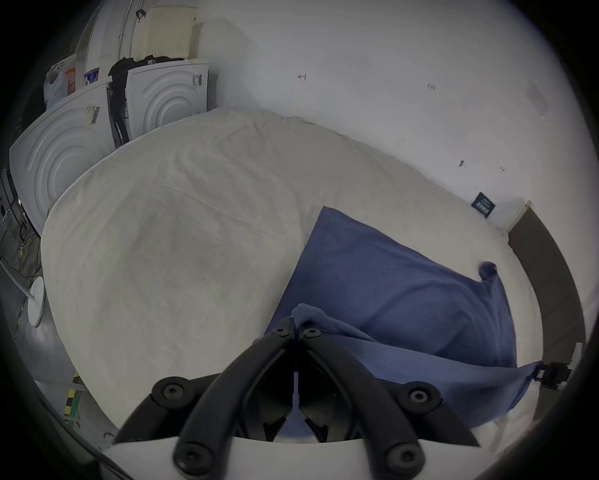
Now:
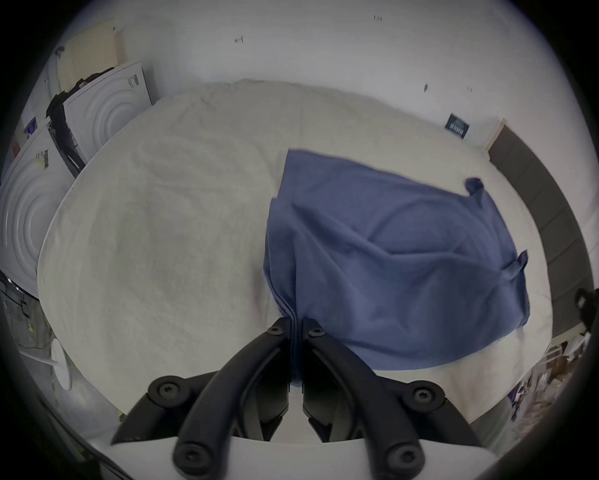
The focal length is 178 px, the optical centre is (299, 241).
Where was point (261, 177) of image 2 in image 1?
[291, 226]
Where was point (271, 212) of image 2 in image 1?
[292, 265]
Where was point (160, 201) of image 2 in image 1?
[190, 214]
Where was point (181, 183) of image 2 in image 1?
[215, 205]
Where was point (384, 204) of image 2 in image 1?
[397, 281]
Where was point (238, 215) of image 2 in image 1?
[261, 257]
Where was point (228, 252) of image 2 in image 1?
[242, 290]
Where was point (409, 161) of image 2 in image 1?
[431, 239]
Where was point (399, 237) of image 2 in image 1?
[403, 316]
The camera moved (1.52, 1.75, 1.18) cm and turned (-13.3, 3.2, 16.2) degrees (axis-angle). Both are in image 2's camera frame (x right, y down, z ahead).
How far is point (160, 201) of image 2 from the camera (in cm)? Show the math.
In image 1: (190, 214)
Lens distortion: too large to triangulate
Estimated depth ≈ 22.0 cm
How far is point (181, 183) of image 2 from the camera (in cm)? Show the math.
In image 1: (215, 205)
Lens distortion: too large to triangulate
Estimated depth ≈ 23.8 cm
